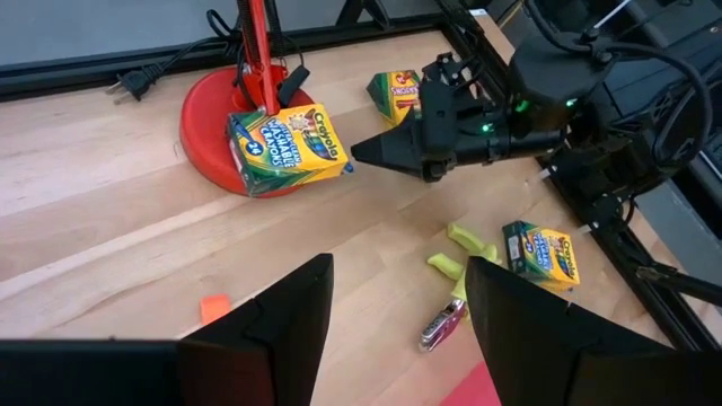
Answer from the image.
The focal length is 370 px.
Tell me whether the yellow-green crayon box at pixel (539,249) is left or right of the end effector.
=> Right.
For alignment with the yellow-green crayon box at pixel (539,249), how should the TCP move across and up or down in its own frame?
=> 8.7 inches to the right, 6.4 inches down.
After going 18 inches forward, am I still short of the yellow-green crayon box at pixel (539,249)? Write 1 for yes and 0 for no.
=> 0
